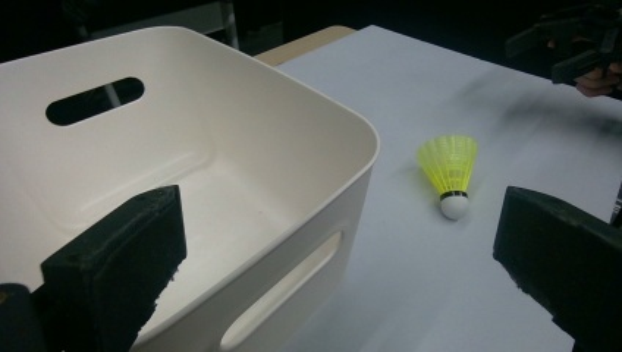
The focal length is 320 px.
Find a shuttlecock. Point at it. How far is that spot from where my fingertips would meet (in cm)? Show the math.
Where the fingertips would meet: at (338, 197), depth ≈ 11.4 cm
Shuttlecock: at (448, 153), depth ≈ 33.0 cm
Ahead = object depth - fingertip depth = 33.0 - 11.4 = 21.6 cm
Right of the fingertips ≈ 13.3 cm
Down from the fingertips ≈ -3.1 cm
Total distance = √(ahead² + right² + down²) = √(21.6² + 13.3² + (-3.1)²) = 25.6 cm
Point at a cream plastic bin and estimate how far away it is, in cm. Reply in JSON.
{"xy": [229, 132], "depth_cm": 33.4}
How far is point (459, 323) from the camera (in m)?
0.256
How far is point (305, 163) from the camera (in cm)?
26.0
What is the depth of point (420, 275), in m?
0.286
